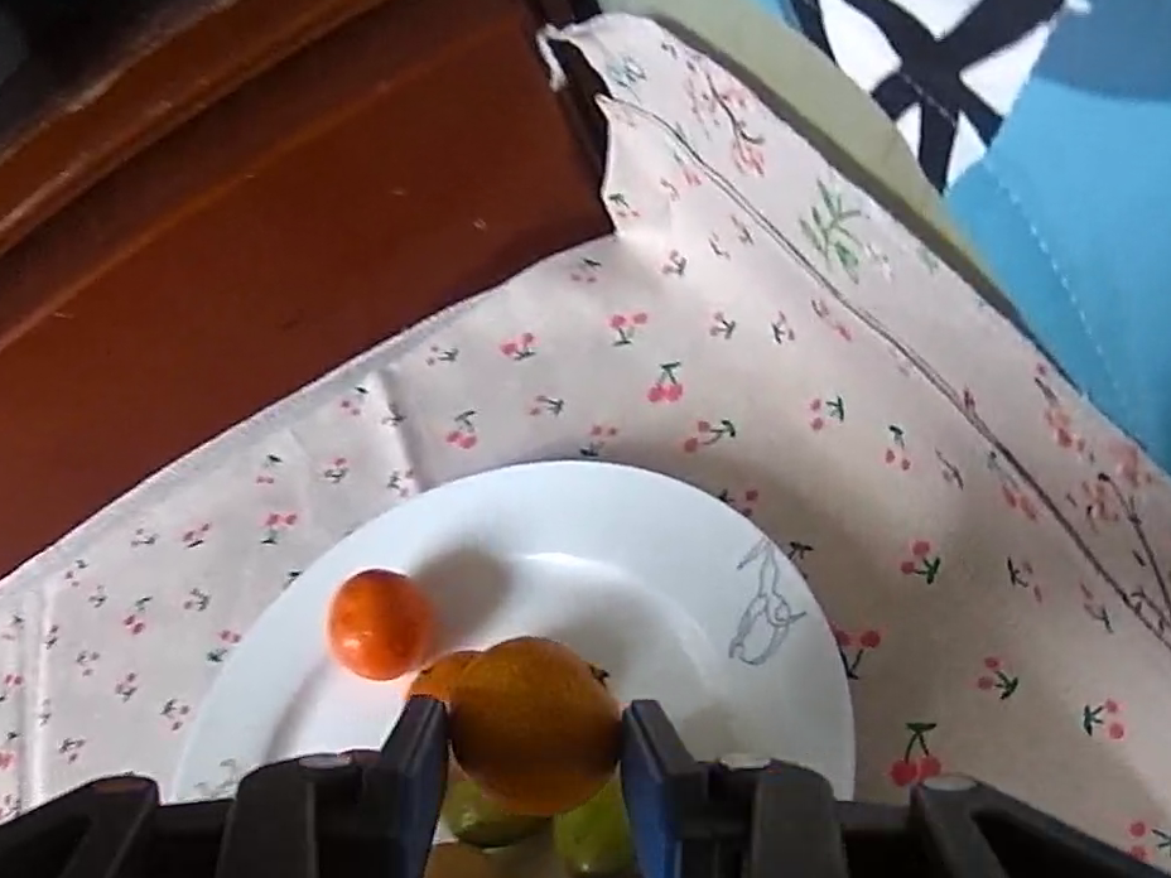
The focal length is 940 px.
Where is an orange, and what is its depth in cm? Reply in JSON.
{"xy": [384, 621], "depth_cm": 26.8}
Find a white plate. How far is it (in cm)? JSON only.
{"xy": [621, 564], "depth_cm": 26.8}
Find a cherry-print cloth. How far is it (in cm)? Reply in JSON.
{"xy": [1049, 627], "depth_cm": 20.1}
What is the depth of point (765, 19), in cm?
19.1
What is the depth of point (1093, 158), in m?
0.11
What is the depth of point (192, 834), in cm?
8.6
